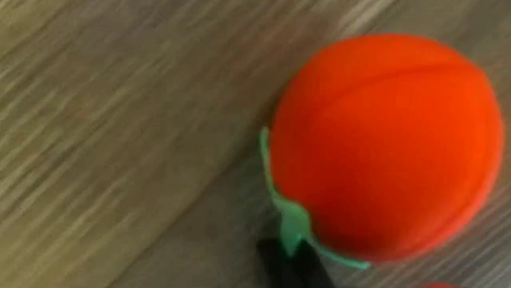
the round red-orange toy breadth = 56 millimetres
depth reading for the round red-orange toy = 140 millimetres
